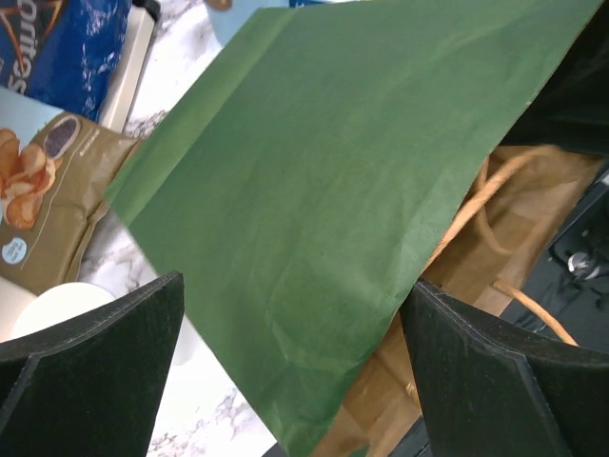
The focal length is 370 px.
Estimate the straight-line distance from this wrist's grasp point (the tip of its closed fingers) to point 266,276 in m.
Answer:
0.022

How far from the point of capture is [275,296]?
0.160 metres

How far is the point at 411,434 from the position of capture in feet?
1.192

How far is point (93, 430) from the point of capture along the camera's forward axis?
8.5 centimetres

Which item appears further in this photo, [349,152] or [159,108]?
[159,108]

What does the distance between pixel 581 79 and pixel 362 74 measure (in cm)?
9.1

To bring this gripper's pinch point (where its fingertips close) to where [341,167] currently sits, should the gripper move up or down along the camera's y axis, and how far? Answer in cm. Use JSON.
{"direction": "up", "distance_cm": 4.8}

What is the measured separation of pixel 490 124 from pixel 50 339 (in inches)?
5.58

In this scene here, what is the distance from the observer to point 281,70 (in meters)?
0.234

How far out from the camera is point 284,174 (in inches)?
7.35

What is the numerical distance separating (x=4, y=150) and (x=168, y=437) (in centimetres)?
34.4

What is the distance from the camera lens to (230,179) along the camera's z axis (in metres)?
0.216

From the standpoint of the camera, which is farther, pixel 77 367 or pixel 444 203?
pixel 444 203

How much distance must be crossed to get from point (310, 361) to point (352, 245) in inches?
1.82

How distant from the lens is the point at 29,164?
1.272ft

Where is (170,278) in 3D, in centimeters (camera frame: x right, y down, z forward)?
(-4.9, 1.6, 13.3)

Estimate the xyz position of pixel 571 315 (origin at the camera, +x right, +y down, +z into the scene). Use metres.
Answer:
(0.276, 0.086, 0.385)

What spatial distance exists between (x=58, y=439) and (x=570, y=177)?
0.709 feet

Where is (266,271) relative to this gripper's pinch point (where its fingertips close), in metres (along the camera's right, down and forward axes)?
(-0.012, -0.001, 0.020)

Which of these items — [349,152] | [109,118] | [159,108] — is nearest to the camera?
[349,152]

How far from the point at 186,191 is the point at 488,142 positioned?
183 millimetres

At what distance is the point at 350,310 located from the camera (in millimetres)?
133

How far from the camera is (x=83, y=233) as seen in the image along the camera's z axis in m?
0.382

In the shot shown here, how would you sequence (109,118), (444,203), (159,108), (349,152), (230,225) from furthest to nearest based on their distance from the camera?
(159,108), (109,118), (230,225), (349,152), (444,203)

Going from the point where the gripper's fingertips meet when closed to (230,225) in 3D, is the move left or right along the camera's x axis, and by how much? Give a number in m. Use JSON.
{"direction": "left", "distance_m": 0.034}

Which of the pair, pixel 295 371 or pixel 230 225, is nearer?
pixel 295 371

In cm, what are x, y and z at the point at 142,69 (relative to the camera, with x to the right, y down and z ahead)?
(-21.7, -21.4, 48.5)
